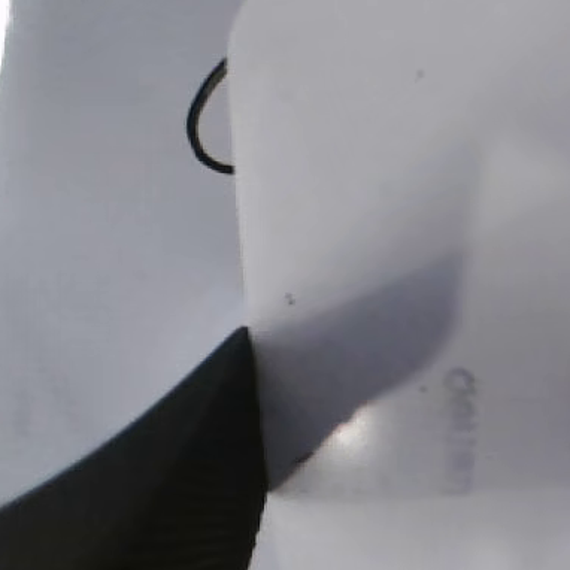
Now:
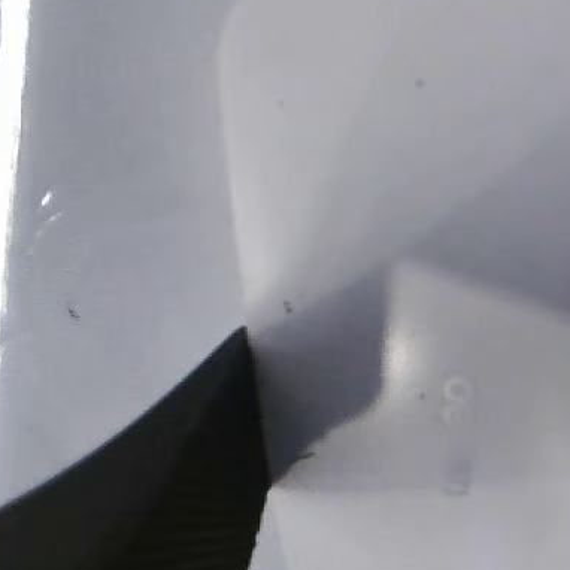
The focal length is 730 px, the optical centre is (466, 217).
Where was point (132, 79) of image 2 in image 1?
out of view
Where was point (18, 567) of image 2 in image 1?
on the gripper
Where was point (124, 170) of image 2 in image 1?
out of view
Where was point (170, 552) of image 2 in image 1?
on the gripper
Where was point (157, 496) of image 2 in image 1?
on the gripper
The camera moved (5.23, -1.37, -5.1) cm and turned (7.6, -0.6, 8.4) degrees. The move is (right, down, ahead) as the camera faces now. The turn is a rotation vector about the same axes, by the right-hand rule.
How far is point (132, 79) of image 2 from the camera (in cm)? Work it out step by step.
Same point in image 1: out of view, so can't triangulate
Depth by eye: about 18.0 cm
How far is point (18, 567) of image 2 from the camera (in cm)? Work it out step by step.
Same point in image 1: it moves with the camera, so can't triangulate
Depth by eye: about 6.2 cm
